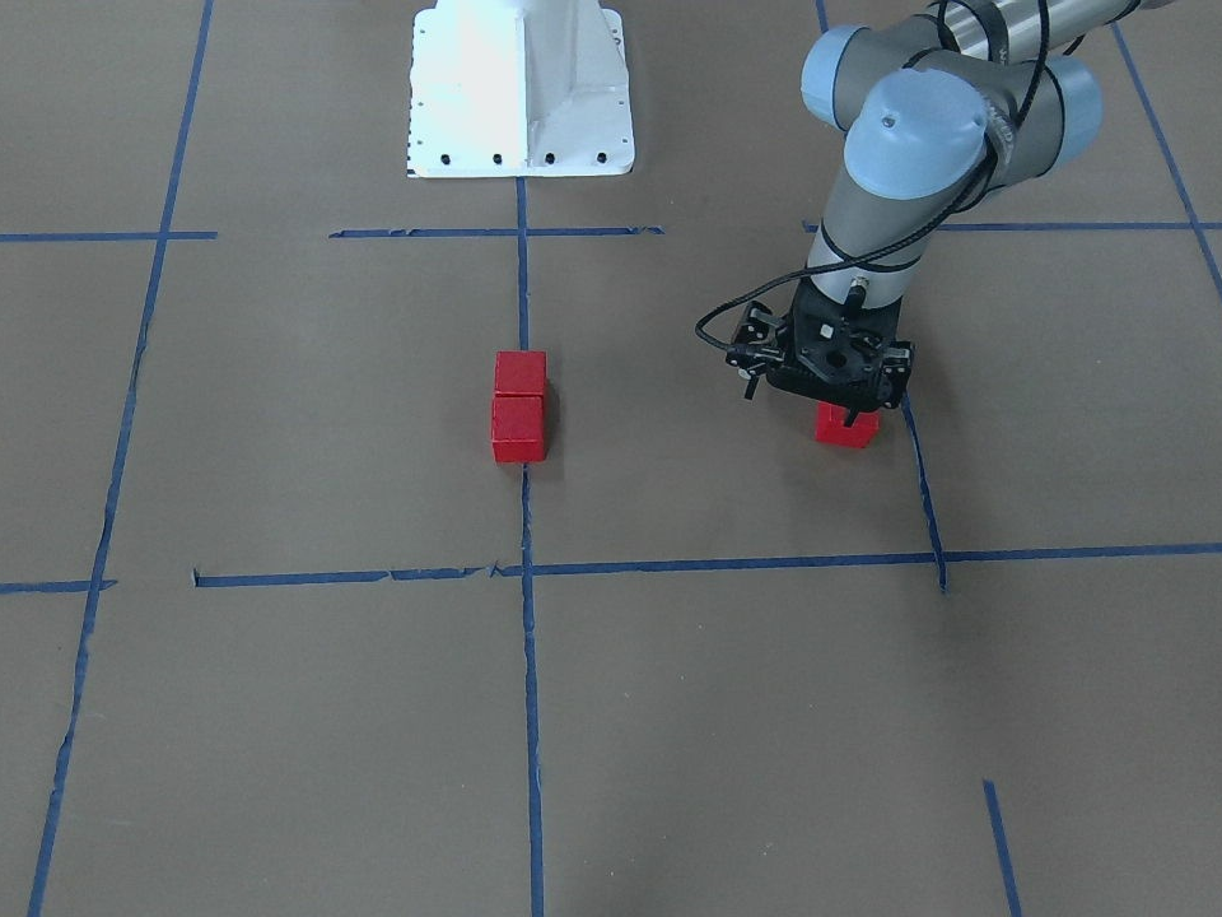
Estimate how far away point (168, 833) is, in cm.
72.9
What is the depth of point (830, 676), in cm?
80.9
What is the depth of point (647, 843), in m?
0.743
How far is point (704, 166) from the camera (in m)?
1.054
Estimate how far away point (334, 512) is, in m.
0.849
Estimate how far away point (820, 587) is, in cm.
84.1
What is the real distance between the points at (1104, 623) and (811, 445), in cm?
32.1
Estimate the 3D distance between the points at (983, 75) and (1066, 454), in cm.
46.5
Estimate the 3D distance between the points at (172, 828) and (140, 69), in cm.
87.7
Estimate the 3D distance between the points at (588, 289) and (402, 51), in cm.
42.3
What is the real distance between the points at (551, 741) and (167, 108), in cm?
86.2
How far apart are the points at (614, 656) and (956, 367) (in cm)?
49.2
